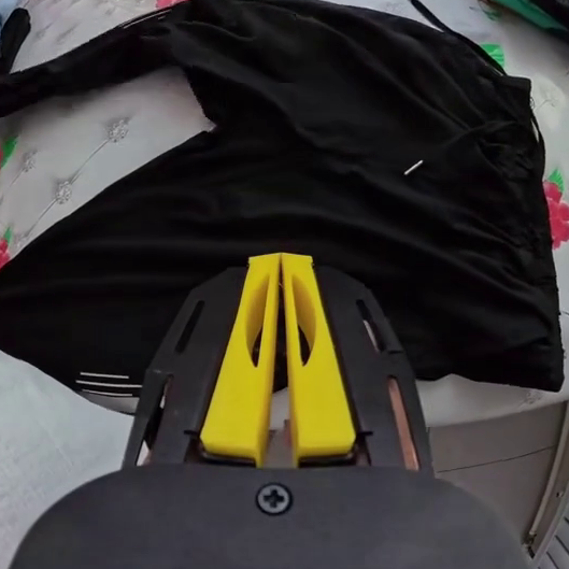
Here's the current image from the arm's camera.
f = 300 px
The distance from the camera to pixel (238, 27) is 0.286 meters.
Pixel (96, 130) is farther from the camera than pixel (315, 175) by 0.047 meters.
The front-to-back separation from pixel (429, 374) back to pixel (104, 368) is 0.042 meters.
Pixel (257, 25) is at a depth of 0.283 meters.
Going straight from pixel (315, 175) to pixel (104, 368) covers 0.316 meters.
